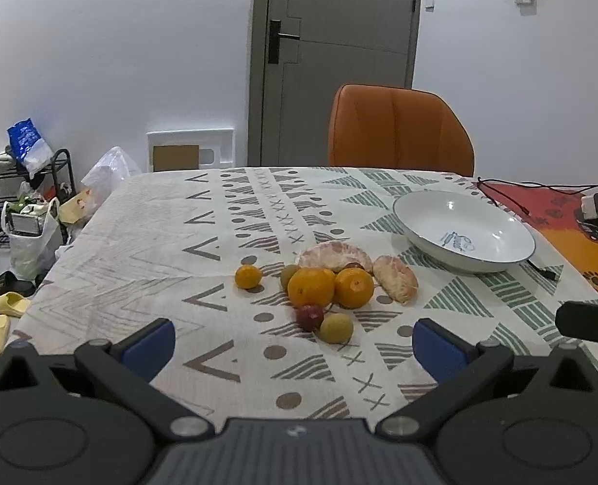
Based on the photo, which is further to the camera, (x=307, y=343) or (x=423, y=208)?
(x=423, y=208)

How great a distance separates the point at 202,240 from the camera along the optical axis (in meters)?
0.43

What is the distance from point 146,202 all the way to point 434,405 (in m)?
0.53

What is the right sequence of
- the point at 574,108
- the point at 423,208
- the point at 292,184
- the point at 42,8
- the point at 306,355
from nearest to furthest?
the point at 306,355 → the point at 423,208 → the point at 292,184 → the point at 574,108 → the point at 42,8

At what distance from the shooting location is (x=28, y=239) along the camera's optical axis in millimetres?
1346

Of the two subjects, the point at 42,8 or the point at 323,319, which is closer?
the point at 323,319

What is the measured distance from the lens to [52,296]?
30.7 cm

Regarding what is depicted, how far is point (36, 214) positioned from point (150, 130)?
72.2 centimetres

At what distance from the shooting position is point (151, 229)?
1.461 feet

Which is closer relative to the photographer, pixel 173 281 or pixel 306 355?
pixel 306 355

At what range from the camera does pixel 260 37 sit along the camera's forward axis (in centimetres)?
156.5

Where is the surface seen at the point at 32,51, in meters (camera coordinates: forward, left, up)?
(1.300, 1.398, 0.994)

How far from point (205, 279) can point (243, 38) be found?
1.59m

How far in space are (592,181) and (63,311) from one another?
1246 mm

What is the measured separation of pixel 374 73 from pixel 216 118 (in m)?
0.87

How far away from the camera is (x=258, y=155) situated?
1861 millimetres

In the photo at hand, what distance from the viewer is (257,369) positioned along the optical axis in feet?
0.87

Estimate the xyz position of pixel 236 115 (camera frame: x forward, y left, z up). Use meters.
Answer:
(1.740, 0.316, 0.648)

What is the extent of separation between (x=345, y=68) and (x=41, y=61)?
162.8 centimetres

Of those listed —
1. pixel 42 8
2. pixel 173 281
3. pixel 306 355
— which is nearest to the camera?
pixel 306 355

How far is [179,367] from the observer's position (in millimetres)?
259

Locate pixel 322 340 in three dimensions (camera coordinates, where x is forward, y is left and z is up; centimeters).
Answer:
(30.1, -2.0, -8.4)

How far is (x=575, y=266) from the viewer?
1.459 feet
